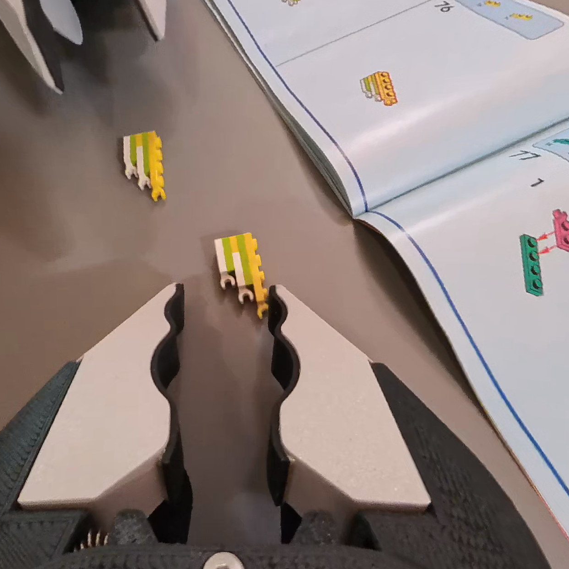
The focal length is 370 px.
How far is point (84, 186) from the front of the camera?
0.593 feet

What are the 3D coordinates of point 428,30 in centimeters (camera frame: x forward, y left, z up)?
(21.0, -6.8, 12.4)

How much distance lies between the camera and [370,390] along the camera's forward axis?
8.8 centimetres

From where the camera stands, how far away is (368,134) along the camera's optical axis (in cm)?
17.8

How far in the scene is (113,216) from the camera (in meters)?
0.17

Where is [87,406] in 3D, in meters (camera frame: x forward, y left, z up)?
(0.073, 0.044, -0.027)

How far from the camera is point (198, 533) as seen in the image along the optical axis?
0.12 meters

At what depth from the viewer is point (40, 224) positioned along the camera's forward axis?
0.563 feet

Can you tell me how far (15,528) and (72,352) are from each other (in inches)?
4.27

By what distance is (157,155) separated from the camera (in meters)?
0.18

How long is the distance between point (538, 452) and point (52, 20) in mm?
261

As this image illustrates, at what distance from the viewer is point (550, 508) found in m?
0.13

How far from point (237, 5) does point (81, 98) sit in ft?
0.34

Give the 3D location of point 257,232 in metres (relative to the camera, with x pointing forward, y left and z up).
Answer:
(0.170, 0.014, 0.022)

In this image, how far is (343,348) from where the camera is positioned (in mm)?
102
